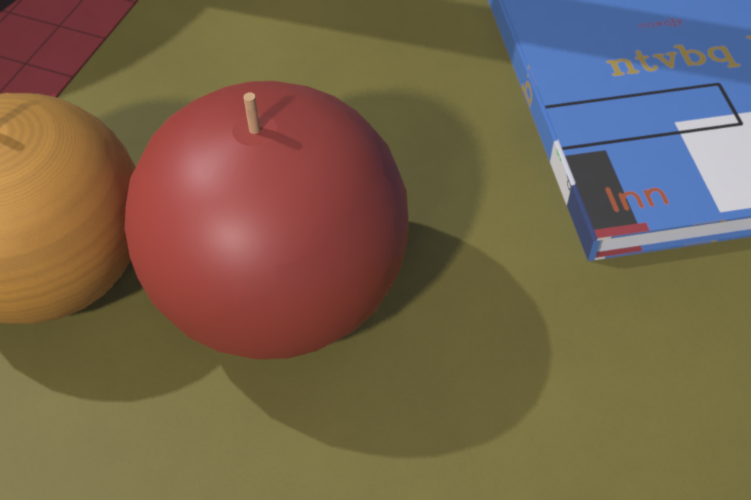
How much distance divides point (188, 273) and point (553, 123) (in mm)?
130

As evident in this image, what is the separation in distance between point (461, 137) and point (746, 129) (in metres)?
0.085

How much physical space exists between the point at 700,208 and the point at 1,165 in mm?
184

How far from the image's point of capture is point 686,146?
0.282 m

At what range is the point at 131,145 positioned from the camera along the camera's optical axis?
0.981 feet

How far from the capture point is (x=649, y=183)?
274 mm

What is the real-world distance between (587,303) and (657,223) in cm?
3.0

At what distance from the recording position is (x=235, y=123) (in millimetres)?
215

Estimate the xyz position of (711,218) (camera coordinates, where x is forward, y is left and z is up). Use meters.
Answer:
(0.266, -0.093, 0.009)

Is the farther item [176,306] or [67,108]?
[67,108]

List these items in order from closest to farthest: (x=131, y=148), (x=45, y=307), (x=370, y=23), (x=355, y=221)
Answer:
1. (x=355, y=221)
2. (x=45, y=307)
3. (x=131, y=148)
4. (x=370, y=23)

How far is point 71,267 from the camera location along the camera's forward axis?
0.229 meters

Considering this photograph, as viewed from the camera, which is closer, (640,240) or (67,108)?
(67,108)

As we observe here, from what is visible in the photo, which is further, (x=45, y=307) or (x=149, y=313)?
(x=149, y=313)

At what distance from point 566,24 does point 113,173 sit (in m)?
0.161

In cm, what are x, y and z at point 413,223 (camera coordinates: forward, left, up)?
(27.9, -1.1, 0.8)

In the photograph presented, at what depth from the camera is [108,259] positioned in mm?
238

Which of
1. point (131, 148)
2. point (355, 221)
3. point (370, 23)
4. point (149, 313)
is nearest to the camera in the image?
point (355, 221)

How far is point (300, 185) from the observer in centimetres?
20.8

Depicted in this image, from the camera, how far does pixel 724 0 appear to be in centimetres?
32.2

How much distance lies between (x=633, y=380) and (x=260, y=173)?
0.367 ft

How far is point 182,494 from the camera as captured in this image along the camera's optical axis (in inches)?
9.04

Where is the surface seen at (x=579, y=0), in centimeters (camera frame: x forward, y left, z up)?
(32.3, -6.9, 8.5)
